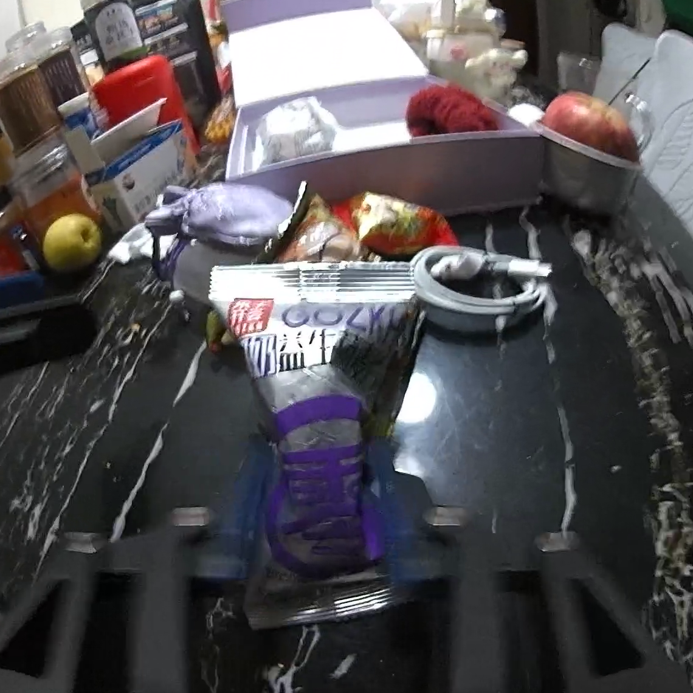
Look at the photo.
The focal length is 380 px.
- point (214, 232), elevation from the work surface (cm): 5.7
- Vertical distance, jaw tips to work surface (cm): 1.7
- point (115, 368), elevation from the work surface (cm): 0.0
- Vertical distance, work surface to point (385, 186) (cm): 2.9
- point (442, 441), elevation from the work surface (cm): 0.0
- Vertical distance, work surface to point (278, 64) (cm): 9.0
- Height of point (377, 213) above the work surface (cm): 3.3
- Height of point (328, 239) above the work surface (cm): 5.6
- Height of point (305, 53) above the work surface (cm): 9.7
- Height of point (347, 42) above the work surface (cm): 10.3
